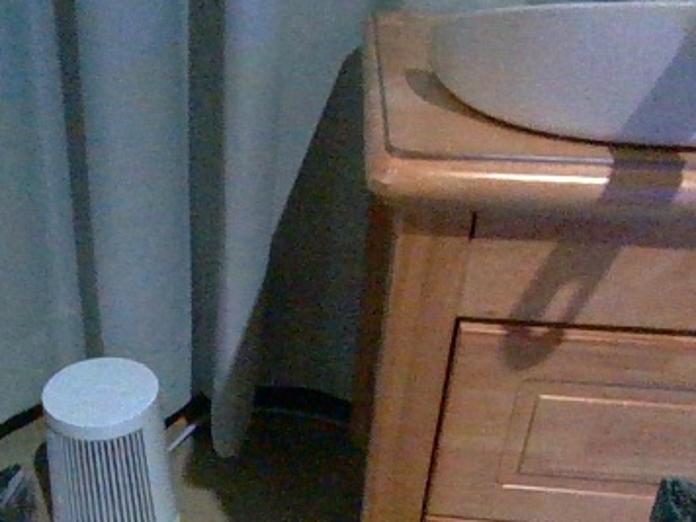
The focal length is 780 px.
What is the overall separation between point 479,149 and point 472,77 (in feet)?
0.22

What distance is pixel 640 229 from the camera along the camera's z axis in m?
0.40

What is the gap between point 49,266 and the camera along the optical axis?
0.82 meters

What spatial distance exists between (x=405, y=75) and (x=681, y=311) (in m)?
0.22

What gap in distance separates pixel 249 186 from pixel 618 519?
0.43 m

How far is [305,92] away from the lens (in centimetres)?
73.8

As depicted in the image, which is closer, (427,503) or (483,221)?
(483,221)

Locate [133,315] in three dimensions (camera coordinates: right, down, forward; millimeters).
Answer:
(-225, 57, 804)

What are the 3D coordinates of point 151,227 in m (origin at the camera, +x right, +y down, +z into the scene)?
(-0.196, -0.033, 0.771)

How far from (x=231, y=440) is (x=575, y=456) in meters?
0.49

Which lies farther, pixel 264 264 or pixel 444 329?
pixel 264 264

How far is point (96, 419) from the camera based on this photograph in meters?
0.70

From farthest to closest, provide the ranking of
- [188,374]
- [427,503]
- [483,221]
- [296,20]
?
1. [188,374]
2. [296,20]
3. [427,503]
4. [483,221]

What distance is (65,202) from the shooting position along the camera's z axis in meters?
0.80

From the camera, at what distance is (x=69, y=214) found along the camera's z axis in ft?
2.63

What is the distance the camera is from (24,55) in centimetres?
72.6

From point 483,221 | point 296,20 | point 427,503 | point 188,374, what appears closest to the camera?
point 483,221

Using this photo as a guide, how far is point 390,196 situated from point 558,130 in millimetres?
96

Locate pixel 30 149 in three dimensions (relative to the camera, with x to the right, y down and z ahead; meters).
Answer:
(-0.317, -0.112, 0.765)

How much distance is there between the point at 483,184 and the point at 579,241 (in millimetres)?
64

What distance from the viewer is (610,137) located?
39.7 centimetres

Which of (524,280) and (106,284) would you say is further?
(106,284)

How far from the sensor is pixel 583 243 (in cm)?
39.7
